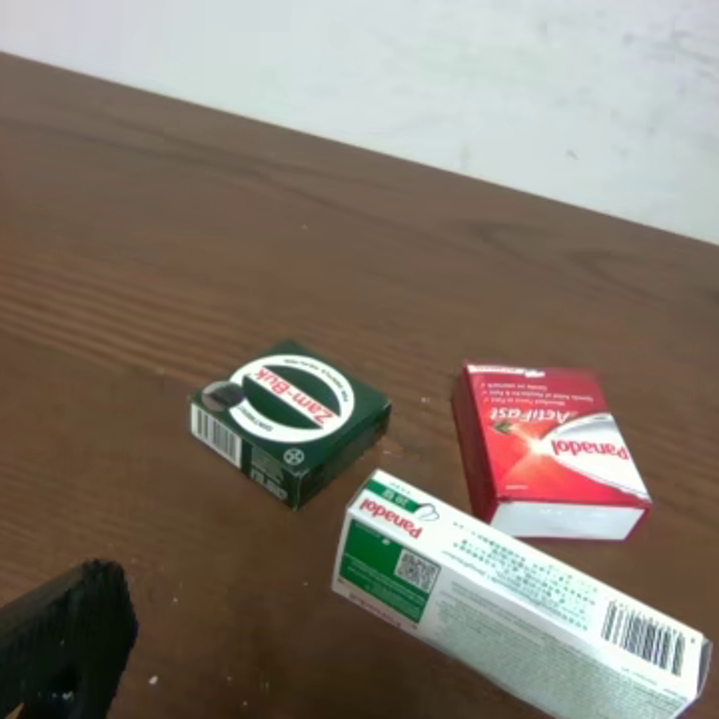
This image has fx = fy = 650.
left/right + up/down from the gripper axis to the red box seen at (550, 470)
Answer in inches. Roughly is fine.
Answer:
2in right, then 4in down
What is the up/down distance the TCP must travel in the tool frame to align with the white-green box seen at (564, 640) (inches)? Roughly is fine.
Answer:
4in down
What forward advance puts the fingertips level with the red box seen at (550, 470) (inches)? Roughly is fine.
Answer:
6in
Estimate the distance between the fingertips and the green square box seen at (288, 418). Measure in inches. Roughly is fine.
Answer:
8in
